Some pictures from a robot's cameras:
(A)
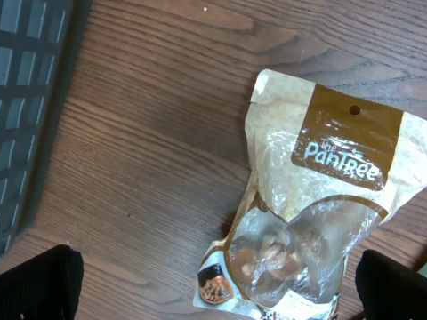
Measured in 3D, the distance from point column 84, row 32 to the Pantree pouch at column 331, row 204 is 27.4 centimetres.
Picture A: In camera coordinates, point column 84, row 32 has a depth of 27.8 centimetres.
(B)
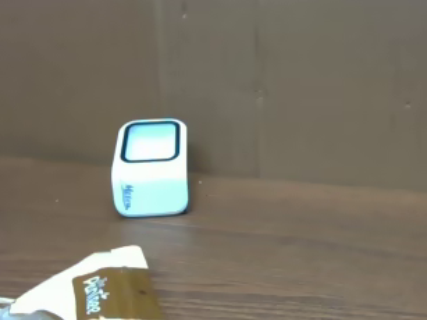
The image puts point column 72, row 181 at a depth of 67.8 centimetres.
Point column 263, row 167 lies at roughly 65.0 centimetres from the camera.
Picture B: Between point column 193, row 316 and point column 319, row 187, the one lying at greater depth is point column 319, row 187.
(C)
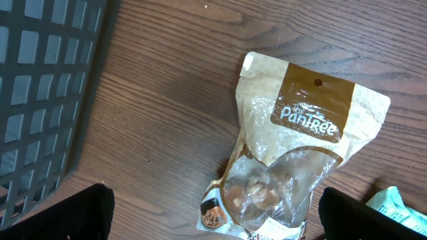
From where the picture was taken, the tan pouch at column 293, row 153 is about 22.8 centimetres away.
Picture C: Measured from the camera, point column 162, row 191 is 31.2 centimetres away.
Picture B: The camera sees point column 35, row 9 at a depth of 69.6 centimetres.
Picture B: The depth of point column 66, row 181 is 67.9 centimetres.
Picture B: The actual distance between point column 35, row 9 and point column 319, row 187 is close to 48.6 centimetres.
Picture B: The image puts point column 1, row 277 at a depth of 45.5 centimetres.
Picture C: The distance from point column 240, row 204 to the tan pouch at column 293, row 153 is 8.5 centimetres.
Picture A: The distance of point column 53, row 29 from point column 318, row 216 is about 25.4 centimetres.
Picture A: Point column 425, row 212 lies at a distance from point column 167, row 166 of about 23.5 centimetres.
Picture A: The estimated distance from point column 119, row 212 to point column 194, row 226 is 8.3 centimetres.
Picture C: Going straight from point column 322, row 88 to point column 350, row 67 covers 5.3 centimetres.
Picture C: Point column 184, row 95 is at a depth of 27.6 centimetres.
